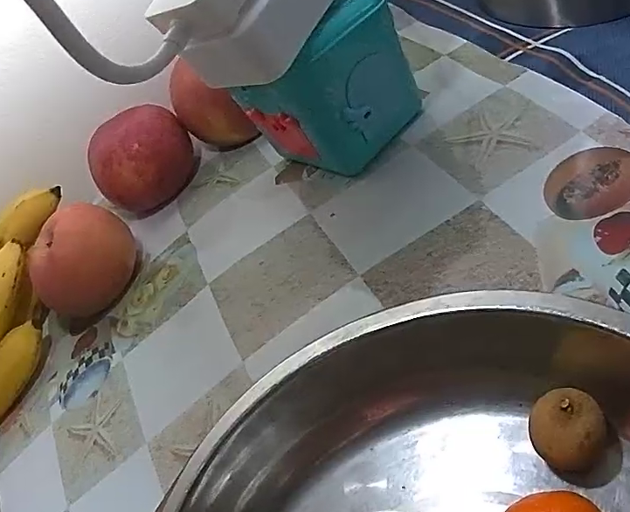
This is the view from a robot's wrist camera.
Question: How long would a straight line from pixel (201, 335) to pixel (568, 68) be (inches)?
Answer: 9.8 inches

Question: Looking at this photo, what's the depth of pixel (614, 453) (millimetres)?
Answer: 146 millimetres

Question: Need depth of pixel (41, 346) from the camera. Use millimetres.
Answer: 330 millimetres

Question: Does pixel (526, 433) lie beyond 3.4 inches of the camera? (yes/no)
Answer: Yes

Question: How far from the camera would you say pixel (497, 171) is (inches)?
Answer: 9.6 inches

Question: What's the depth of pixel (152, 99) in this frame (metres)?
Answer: 0.402 metres

